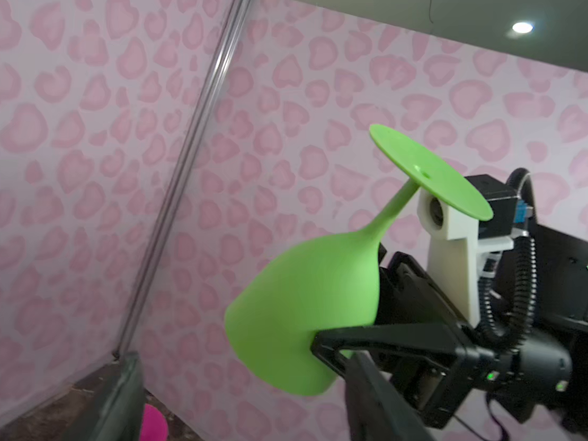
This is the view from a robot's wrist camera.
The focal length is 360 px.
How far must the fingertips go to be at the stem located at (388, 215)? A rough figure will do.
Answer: approx 15 cm
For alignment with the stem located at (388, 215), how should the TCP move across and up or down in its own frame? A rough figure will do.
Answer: right by 9 cm, down by 3 cm
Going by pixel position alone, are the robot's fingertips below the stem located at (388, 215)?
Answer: yes
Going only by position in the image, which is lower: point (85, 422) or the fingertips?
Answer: point (85, 422)
